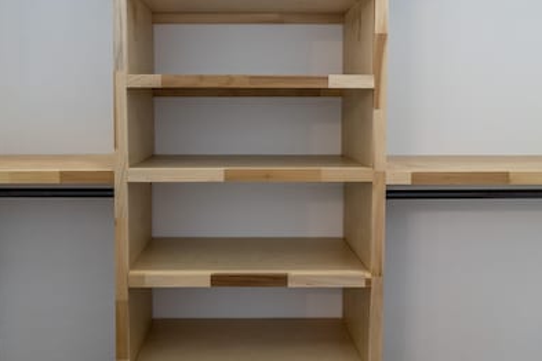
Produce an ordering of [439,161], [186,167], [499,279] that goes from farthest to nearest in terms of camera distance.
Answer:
[499,279]
[439,161]
[186,167]

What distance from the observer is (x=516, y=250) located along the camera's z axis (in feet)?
6.13

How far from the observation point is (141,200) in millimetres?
1539

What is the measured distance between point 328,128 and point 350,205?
27 cm

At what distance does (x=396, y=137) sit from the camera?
1777mm

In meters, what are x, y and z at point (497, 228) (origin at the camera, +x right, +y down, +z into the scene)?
(0.77, 0.16, 1.85)

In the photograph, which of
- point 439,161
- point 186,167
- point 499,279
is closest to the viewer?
point 186,167

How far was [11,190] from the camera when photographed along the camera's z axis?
57.5 inches

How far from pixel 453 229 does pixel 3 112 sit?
61.6 inches

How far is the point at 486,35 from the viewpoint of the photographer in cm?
175

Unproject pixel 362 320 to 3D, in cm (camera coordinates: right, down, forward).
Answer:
(25, 38, 150)

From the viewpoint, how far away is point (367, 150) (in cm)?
140

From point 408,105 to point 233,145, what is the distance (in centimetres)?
60

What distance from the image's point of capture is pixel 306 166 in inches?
55.3

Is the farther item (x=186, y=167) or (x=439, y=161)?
(x=439, y=161)

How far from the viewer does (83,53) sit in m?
1.67

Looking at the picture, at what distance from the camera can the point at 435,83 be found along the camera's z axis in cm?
176

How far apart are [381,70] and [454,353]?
111 centimetres

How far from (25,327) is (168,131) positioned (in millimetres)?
840

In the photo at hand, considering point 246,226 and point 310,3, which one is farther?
point 246,226

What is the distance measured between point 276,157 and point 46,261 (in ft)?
2.83

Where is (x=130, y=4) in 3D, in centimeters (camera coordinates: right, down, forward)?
(-36, -45, 129)

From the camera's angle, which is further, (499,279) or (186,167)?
(499,279)
